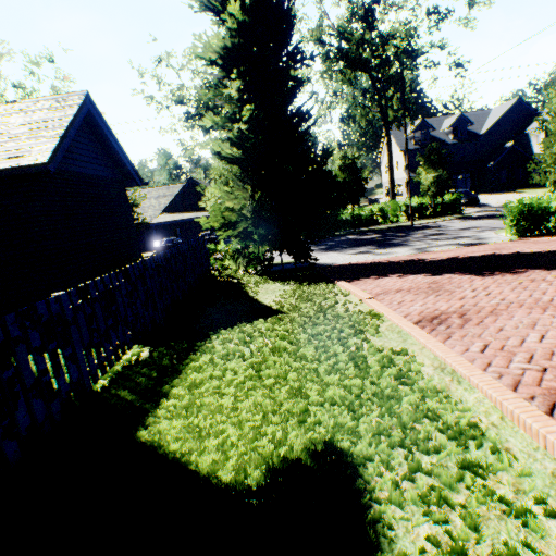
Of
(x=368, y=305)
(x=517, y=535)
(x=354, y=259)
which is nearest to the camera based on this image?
(x=517, y=535)

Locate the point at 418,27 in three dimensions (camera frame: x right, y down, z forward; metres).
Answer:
(12.93, -22.92, 31.47)

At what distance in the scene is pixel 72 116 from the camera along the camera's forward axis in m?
9.24

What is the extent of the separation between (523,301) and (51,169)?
980cm

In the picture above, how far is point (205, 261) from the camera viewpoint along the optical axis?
11.4 metres

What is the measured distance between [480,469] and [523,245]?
14132 millimetres

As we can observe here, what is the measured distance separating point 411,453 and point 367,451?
13.4 inches

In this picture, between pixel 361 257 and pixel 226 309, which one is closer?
pixel 226 309

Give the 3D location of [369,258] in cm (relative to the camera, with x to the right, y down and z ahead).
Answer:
(470, -99, 1763)

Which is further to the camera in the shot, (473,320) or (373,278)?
(373,278)

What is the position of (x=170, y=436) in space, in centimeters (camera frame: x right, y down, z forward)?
(-96, 143, 316)

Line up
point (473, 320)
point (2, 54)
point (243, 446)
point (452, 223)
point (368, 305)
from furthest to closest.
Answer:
1. point (2, 54)
2. point (452, 223)
3. point (368, 305)
4. point (473, 320)
5. point (243, 446)

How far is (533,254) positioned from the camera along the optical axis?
34.2 feet

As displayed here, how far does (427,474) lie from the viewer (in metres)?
2.43

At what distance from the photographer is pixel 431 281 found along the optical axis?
336 inches

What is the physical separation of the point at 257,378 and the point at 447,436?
7.03 ft

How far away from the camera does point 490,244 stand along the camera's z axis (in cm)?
1658

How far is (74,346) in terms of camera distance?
13.6 ft

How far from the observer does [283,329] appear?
621cm

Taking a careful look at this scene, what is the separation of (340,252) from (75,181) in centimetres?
1414

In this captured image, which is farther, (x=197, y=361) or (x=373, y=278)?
(x=373, y=278)

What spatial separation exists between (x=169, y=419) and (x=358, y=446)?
1.90m

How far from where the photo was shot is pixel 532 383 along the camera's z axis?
3.37 meters
